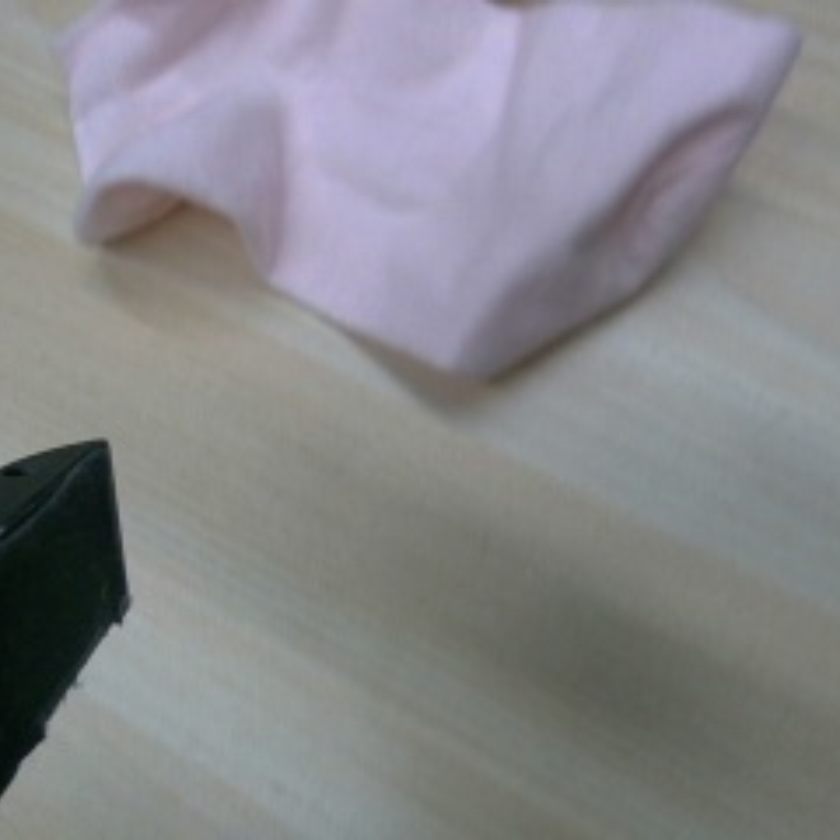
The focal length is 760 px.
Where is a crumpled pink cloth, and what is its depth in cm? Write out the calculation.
Location: (453, 159)
Edges: (82, 189), (719, 189)
Span in the image = 719 − 82 = 637 px
Real span ≈ 13.6 cm
Distance from the camera = focal length × real span / span in the image = 760 × 13.6 / 637 = 16.2 cm
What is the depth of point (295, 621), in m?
0.149
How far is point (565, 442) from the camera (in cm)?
15.3
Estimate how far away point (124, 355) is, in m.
0.168
